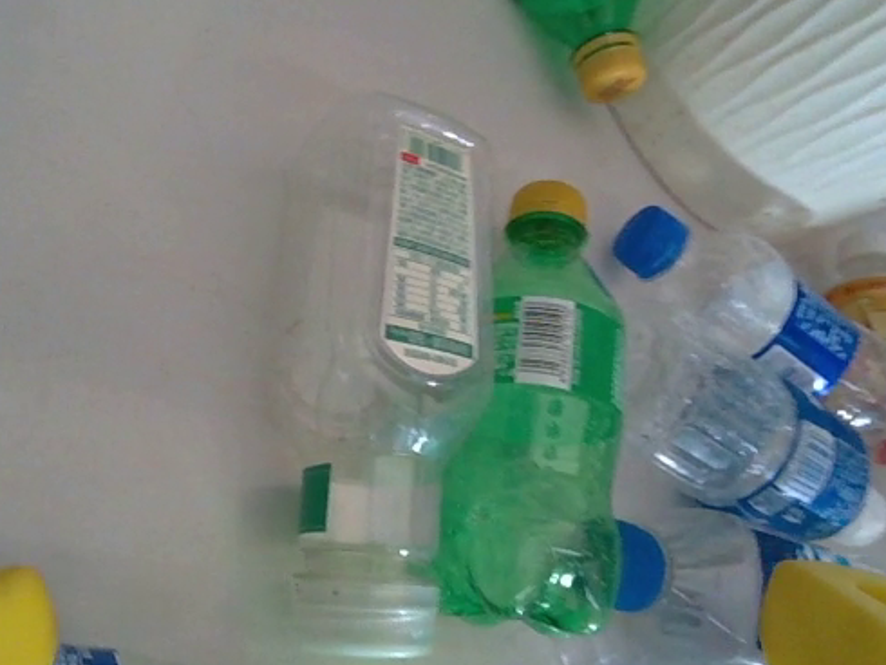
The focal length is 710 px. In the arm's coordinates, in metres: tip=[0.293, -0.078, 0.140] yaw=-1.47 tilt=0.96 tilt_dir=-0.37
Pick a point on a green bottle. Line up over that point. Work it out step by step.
Green bottle: pixel (537, 429)
Going straight down, the gripper lands at: (157, 608)
Gap right in the image ~ 0.094 m
Gap up in the image ~ 0.051 m
Image right, in the arm's axes = (cos(yaw), sin(yaw)) = (cos(-1.47), sin(-1.47)) = (0.101, -0.995)
Image up, in the arm's axes = (-sin(yaw), cos(yaw)) = (0.995, 0.101)
Move = gap right * image right + gap up * image up = 0.094 * (0.101, -0.995) + 0.051 * (0.995, 0.101) = (0.060, -0.088) m
New position = tip + move = (0.293, -0.078) + (0.060, -0.088) = (0.353, -0.166) m
Length of the move = sqrt(0.060**2 + (-0.088)**2) = 0.107 m
Lined up before the move (within 0.02 m)? 0.107 >= 0.02, so no
